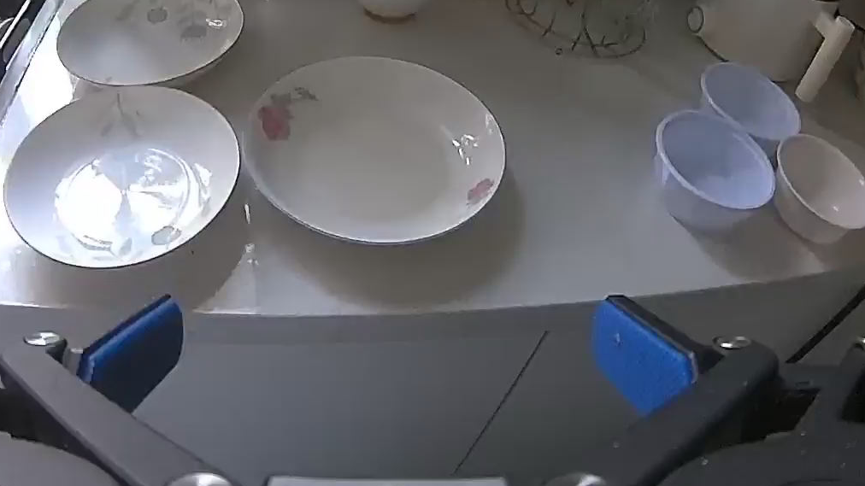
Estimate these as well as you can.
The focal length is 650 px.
Suppose the arm on whichever side of the frame is closer handles the white bowl at [820, 184]. Is that the left-side arm? No.
If the white bowl at [820, 184] were slid straight up to the top edge of the photo, would it still be in the right half? Yes.
